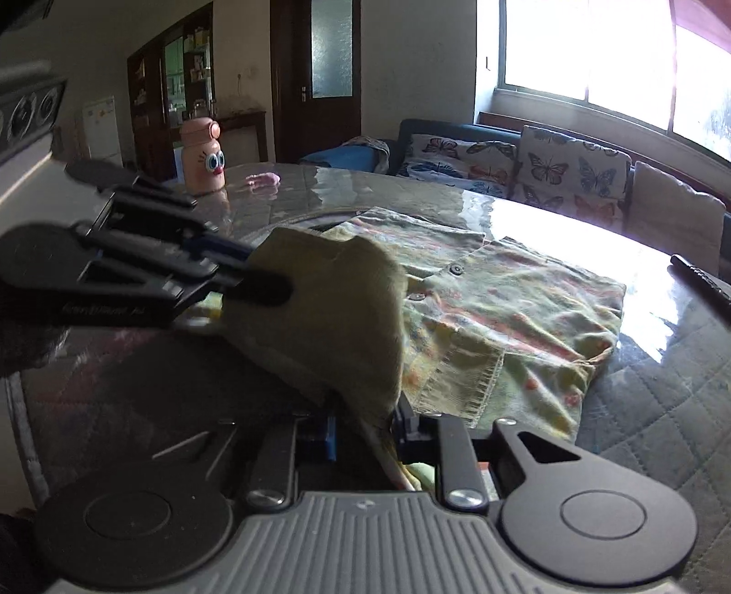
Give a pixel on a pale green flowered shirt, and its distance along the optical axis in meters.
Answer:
(503, 293), 0.292 meters

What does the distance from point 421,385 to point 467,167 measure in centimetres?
175.5

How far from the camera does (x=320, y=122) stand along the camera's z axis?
2533mm

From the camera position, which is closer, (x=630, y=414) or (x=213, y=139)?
(x=630, y=414)

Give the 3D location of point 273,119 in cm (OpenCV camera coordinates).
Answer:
(-79.5, -173.3, 254.9)

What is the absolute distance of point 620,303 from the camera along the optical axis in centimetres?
26.5

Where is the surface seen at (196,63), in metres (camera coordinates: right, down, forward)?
(-1.880, -2.838, 2.659)

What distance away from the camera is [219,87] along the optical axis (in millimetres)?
2611

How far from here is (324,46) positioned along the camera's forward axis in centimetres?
224.2

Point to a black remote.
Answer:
(699,279)

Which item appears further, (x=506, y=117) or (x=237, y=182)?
(x=506, y=117)

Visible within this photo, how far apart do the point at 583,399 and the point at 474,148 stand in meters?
1.779

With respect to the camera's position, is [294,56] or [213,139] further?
[294,56]

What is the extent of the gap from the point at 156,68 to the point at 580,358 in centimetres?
504.7

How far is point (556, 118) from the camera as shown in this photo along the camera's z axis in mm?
1877

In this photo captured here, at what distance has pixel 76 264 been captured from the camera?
0.095 m

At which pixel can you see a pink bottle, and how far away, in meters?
[201,156], 0.545 meters

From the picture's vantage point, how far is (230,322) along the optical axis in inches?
7.20

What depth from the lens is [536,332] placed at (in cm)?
24.2
